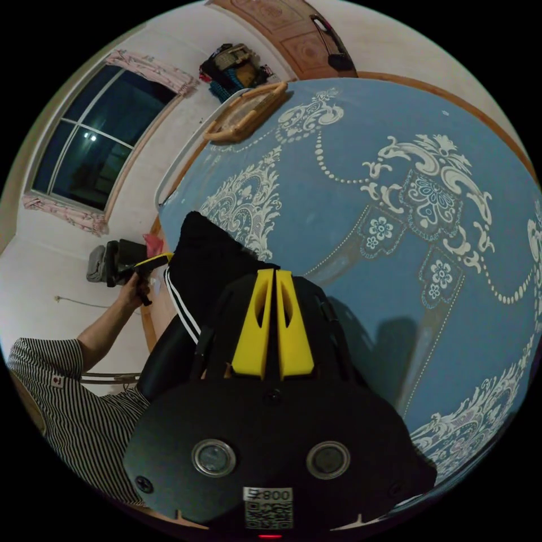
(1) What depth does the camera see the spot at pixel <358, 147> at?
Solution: ~0.381 meters
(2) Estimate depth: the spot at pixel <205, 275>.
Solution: ~0.541 meters
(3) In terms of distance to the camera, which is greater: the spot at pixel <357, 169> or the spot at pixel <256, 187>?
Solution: The spot at pixel <256, 187>
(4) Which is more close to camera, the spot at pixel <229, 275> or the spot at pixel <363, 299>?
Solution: The spot at pixel <363, 299>
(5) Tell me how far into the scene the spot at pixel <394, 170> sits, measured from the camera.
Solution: ~0.314 meters
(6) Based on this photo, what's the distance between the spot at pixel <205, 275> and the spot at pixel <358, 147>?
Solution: ~0.705 meters
